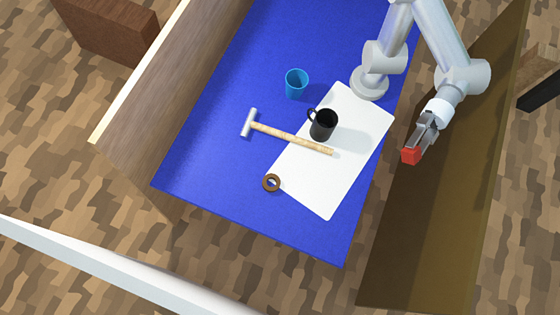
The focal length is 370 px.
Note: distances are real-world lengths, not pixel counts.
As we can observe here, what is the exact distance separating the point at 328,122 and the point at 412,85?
1.411 metres

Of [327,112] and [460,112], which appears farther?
[460,112]

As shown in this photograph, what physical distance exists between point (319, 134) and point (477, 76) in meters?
0.486

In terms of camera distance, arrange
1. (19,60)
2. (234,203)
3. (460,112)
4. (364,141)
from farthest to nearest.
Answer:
(19,60) → (460,112) → (364,141) → (234,203)

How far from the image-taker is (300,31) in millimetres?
1410

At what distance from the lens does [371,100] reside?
4.340 feet

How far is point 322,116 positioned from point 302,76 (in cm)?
15.4

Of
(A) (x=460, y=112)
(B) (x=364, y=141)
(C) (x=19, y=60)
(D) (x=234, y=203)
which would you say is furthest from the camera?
(C) (x=19, y=60)

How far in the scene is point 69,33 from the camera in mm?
2309

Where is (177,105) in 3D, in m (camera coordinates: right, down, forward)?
(-0.358, -0.180, 1.285)

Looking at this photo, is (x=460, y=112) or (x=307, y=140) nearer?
(x=307, y=140)

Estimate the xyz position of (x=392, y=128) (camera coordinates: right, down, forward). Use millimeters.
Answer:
(703, -181, 2299)

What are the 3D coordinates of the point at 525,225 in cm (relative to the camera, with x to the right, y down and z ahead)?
(143.5, 40.0, 216.0)

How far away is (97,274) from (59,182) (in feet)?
5.678

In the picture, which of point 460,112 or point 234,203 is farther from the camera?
point 460,112

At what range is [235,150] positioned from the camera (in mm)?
1216

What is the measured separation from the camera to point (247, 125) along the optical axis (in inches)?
48.09

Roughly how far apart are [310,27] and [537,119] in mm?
1886

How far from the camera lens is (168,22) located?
1.021 metres

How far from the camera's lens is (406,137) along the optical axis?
226.6 centimetres

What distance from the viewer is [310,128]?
1.250 metres

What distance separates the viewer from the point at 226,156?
1.207 m

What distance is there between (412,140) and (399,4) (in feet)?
1.221
